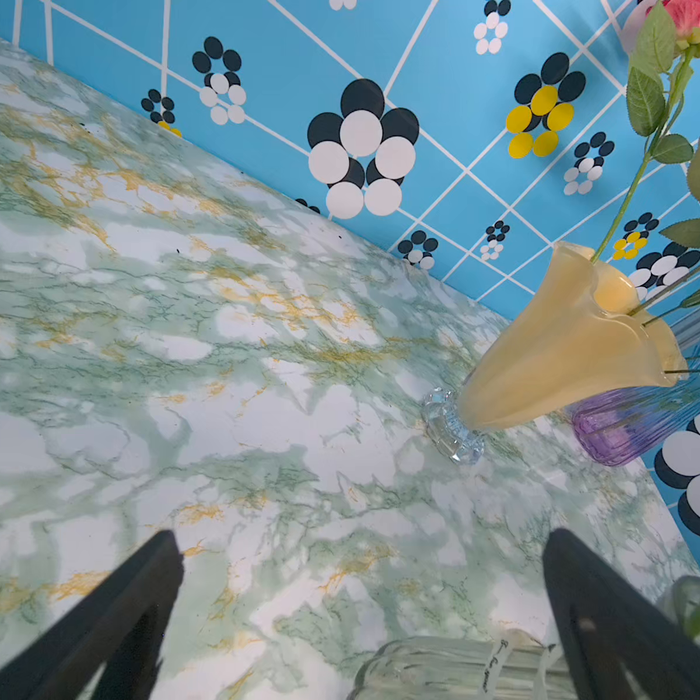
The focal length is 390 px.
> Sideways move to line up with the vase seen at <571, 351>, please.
Roughly 0.18 m to the right for the vase seen at <571, 351>.
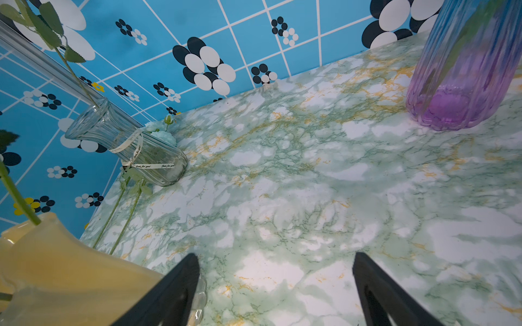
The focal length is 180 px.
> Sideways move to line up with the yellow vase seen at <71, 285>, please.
Roughly 0.18 m to the left for the yellow vase seen at <71, 285>.
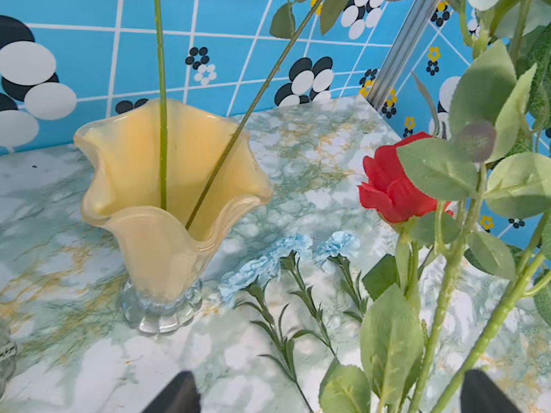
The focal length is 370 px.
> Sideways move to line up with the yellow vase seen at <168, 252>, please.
Roughly 0.12 m to the left for the yellow vase seen at <168, 252>.
